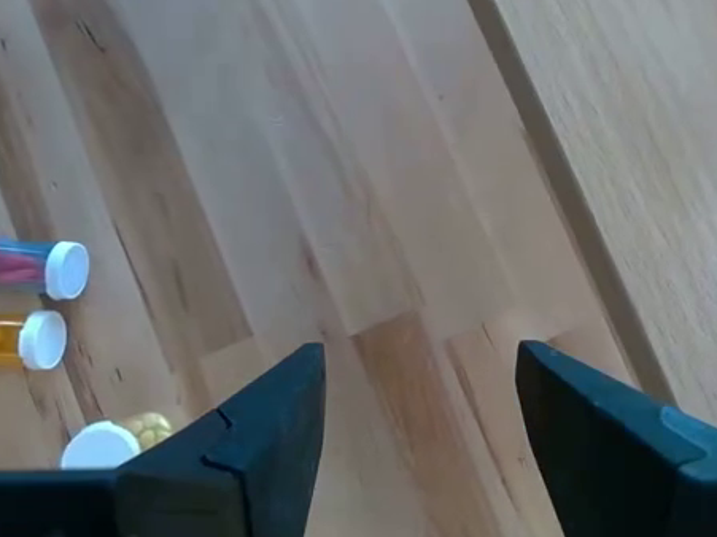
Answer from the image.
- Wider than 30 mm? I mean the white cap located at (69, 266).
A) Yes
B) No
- B
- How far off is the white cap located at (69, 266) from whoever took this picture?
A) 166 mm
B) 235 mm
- B
